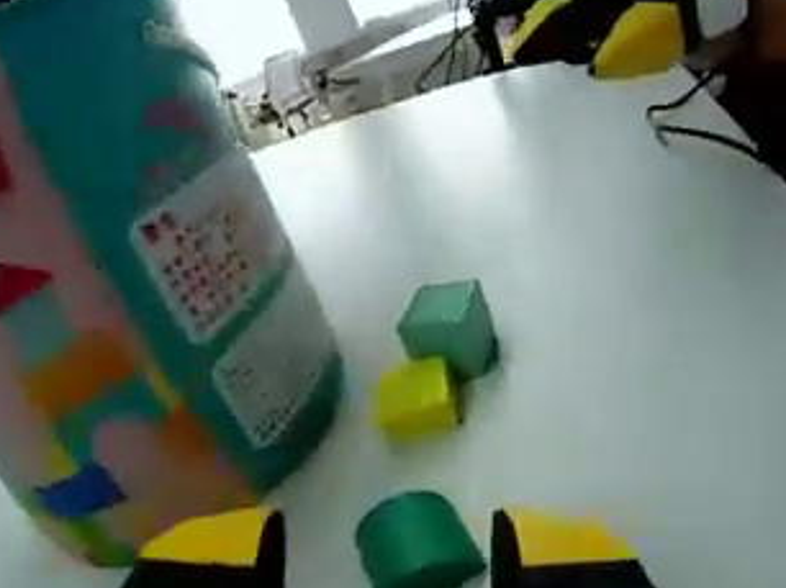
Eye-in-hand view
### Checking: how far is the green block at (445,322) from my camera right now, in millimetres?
209 millimetres

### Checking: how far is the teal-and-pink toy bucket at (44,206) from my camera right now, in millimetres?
140 millimetres

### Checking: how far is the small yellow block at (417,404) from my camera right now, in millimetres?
194 millimetres

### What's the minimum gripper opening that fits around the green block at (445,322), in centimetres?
3.8 centimetres

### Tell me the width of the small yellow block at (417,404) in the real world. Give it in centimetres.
3.0 centimetres

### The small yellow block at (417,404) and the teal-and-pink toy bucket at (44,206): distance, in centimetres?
14.4 centimetres

